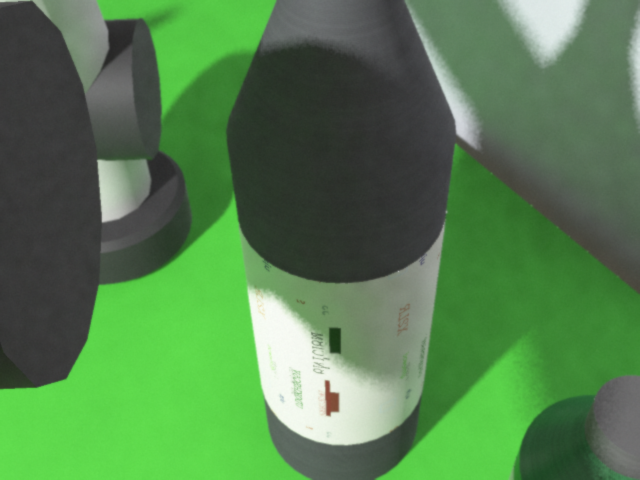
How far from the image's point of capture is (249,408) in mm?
399

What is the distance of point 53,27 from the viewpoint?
15.7 cm

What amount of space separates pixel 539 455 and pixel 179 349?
217 mm

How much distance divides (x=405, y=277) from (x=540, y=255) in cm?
22.2

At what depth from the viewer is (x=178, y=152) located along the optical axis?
1.759ft

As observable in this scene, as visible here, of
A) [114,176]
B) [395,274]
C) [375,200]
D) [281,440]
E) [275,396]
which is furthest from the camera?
[114,176]

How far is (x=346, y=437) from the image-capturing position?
335 mm

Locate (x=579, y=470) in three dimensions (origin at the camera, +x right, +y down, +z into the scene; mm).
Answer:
(85, 76, 256)

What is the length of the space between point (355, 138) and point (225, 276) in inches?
9.80

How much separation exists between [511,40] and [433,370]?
0.21m

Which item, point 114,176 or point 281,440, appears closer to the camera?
point 281,440

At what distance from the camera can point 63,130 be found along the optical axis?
0.16 metres

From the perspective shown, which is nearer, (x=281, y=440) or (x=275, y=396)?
(x=275, y=396)

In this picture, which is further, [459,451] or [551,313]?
[551,313]

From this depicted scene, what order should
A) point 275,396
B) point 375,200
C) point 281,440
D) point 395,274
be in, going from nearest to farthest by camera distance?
1. point 375,200
2. point 395,274
3. point 275,396
4. point 281,440

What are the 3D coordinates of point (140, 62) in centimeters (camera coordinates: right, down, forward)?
(-9.1, -9.0, 39.5)

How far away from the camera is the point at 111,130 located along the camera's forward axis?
0.38 meters

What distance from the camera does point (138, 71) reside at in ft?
1.28

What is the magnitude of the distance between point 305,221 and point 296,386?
3.90 inches

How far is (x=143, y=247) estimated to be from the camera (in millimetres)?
442

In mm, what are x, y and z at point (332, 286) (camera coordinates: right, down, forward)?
(4, 16, 261)

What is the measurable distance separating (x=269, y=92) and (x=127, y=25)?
0.620 feet

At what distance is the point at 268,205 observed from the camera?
0.799 feet
